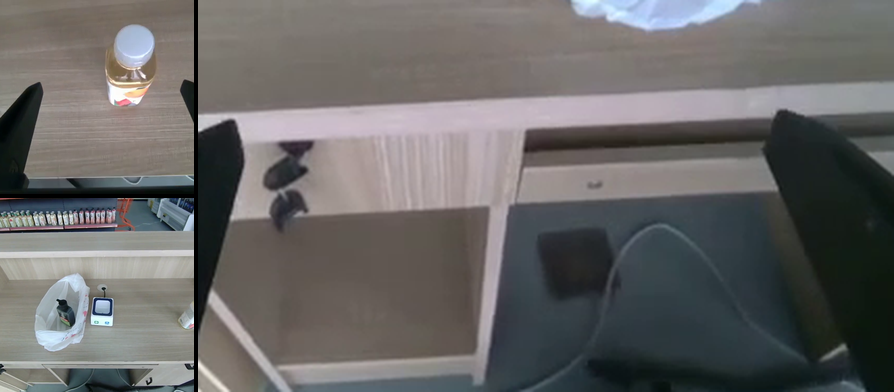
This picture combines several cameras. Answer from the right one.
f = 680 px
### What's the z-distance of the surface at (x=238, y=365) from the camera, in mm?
About 830 millimeters.

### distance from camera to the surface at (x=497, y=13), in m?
About 0.42 meters.

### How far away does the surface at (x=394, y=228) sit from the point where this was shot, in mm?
About 986 millimeters.

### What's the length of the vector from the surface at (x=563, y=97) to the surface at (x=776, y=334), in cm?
About 83 centimeters.

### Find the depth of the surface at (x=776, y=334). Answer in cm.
About 111 centimeters.

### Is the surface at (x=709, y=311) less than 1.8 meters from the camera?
Yes.

